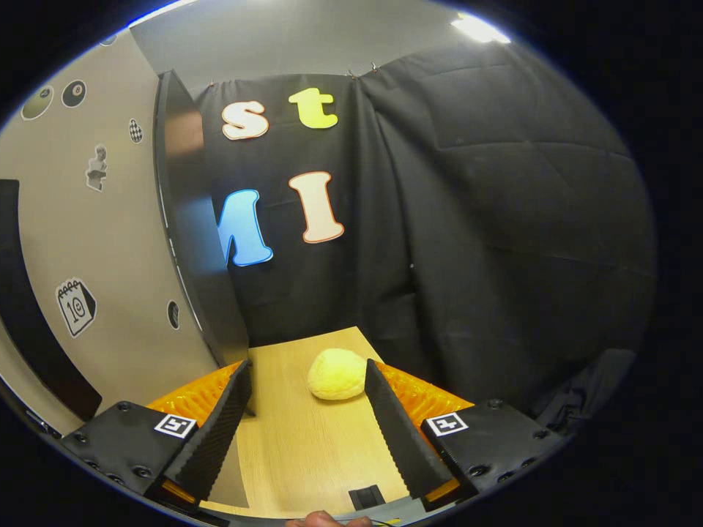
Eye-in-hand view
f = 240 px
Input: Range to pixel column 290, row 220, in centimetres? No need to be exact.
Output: 80 centimetres, roughly.
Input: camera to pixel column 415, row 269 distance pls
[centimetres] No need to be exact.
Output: 85 centimetres.
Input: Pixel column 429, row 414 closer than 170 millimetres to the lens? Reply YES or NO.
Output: YES
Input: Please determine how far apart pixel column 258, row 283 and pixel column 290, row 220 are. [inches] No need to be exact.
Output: It's about 11 inches.
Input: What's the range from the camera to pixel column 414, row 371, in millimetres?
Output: 896 millimetres or so.
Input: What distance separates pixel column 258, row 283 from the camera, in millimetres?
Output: It's about 781 millimetres away.
